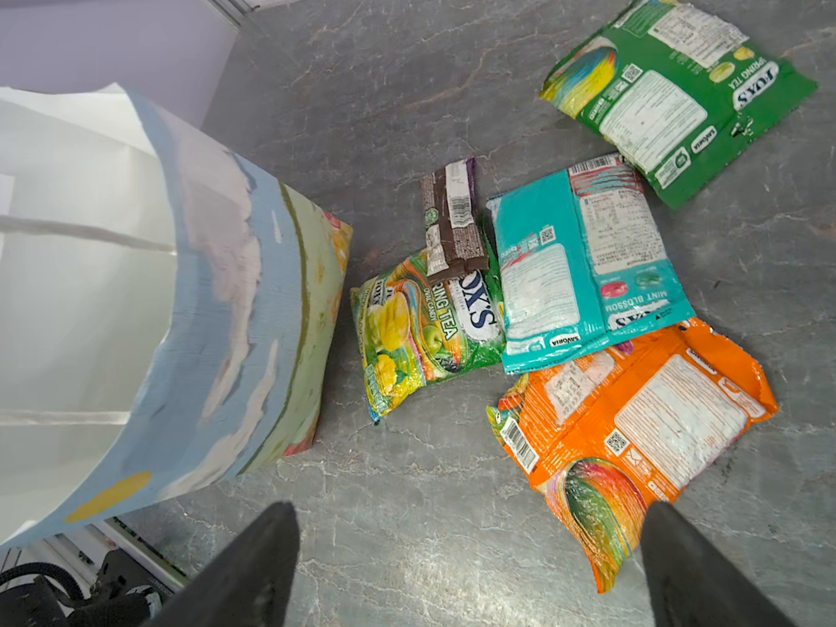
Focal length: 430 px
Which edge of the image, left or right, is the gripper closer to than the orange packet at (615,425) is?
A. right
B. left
B. left
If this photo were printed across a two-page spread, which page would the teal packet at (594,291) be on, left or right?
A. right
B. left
A. right
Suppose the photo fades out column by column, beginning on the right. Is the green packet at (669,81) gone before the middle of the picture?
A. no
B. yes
B. yes
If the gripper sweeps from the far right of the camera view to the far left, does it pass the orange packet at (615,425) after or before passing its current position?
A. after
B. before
B. before
